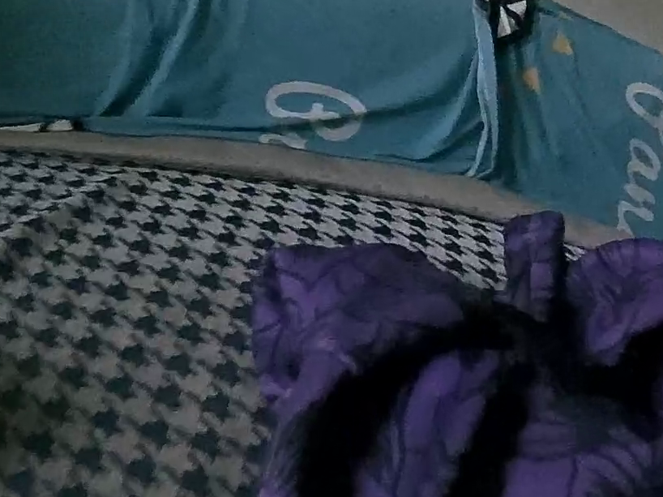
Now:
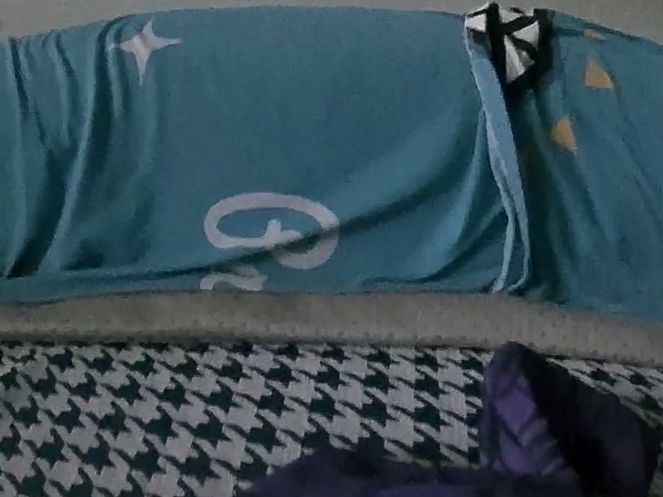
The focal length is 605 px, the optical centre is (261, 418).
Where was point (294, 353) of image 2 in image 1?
[324, 193]
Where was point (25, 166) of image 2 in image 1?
[133, 34]
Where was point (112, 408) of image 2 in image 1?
[196, 206]
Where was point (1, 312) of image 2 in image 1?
[97, 138]
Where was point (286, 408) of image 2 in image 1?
[323, 221]
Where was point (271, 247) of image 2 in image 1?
[313, 121]
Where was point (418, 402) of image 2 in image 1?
[412, 231]
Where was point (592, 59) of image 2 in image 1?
[560, 32]
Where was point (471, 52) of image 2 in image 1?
[475, 12]
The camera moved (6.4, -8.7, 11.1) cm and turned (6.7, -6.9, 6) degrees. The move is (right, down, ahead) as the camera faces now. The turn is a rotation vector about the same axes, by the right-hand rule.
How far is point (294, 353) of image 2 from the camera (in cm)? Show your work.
Same point in image 1: (324, 193)
Lens distortion: too large to triangulate
Depth ~ 31.4 cm
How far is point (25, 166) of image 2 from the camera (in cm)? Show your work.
Same point in image 1: (133, 34)
Lens distortion: too large to triangulate
Depth ~ 32.1 cm
